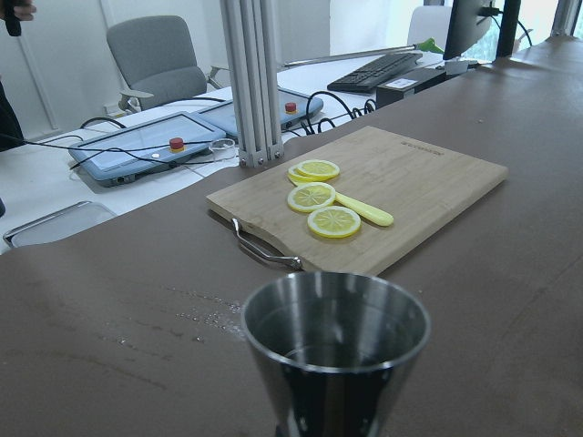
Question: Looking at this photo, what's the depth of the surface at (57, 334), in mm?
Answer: Estimated at 376 millimetres.

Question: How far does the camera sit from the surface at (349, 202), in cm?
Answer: Around 49.4 centimetres.

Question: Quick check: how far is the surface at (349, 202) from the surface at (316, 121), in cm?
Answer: Straight line: 61.5 centimetres.

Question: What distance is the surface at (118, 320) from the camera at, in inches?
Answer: 15.3 inches, roughly.

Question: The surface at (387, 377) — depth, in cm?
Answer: 15.5 centimetres.

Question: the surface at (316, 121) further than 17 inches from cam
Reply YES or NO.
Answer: YES.

